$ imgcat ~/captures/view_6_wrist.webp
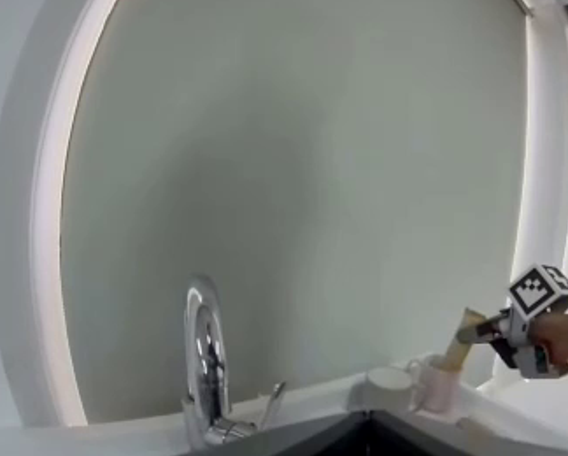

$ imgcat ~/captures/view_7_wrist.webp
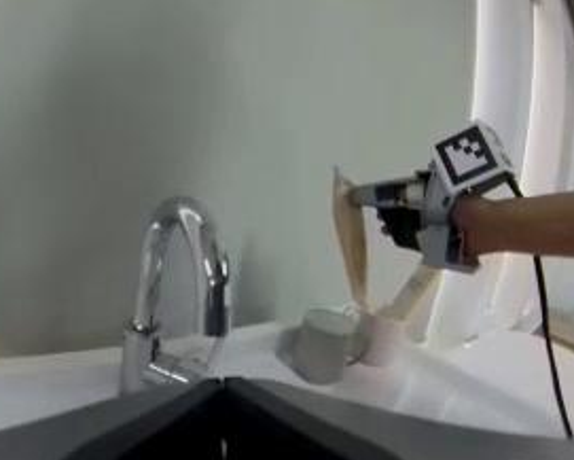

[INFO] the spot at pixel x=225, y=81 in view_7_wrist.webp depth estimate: 51.2 centimeters
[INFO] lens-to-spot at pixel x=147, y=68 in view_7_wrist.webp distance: 42.1 centimeters
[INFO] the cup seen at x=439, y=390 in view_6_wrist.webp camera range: 35.6 centimeters
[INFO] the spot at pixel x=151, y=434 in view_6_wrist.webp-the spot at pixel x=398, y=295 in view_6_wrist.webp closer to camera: The spot at pixel x=151, y=434 in view_6_wrist.webp
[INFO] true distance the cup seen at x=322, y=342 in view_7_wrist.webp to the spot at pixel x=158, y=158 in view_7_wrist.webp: 37.6 centimeters
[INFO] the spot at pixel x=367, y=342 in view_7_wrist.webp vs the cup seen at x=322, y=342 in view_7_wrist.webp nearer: The cup seen at x=322, y=342 in view_7_wrist.webp
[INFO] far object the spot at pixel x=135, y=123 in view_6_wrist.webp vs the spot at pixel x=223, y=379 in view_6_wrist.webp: The spot at pixel x=135, y=123 in view_6_wrist.webp
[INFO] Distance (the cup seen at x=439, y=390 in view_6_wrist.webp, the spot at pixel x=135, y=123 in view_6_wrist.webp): 70.0 centimeters
